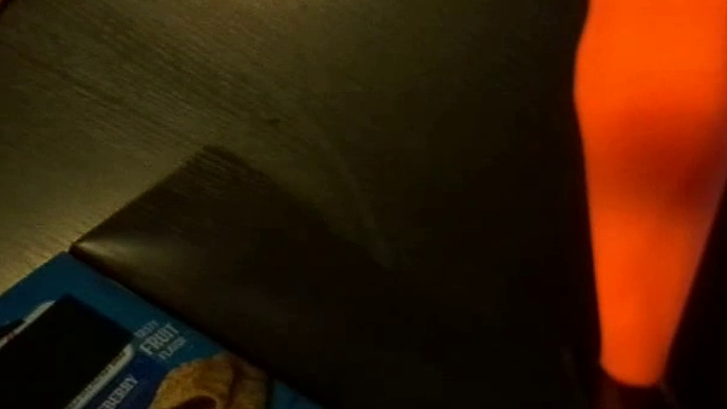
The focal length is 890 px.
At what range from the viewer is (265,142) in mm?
519

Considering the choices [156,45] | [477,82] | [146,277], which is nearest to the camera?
[477,82]

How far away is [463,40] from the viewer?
0.478 metres

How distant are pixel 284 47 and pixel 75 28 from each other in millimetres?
118

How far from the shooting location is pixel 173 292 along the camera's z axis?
559 millimetres

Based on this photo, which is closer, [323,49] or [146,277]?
[323,49]

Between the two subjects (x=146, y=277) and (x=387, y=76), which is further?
(x=146, y=277)

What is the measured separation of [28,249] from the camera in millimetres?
572

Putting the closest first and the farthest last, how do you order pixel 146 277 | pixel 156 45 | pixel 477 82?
pixel 477 82 → pixel 156 45 → pixel 146 277

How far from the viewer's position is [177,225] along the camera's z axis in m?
0.546

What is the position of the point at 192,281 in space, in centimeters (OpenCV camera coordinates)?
(-10.2, 4.8, 55.4)

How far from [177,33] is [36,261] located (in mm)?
174

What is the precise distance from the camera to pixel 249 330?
1.821ft

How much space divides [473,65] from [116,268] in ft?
0.825

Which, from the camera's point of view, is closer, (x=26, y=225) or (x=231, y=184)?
(x=231, y=184)

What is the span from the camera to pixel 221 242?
0.542 meters

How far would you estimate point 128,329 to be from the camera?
530 millimetres

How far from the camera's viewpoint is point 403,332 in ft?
1.750

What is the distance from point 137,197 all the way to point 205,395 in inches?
4.87

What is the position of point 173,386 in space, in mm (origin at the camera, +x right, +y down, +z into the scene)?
(-107, 104, 512)

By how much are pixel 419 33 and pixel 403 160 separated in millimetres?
69

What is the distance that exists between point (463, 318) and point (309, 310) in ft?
0.310

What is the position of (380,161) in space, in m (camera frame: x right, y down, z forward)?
(0.010, -0.024, 0.506)
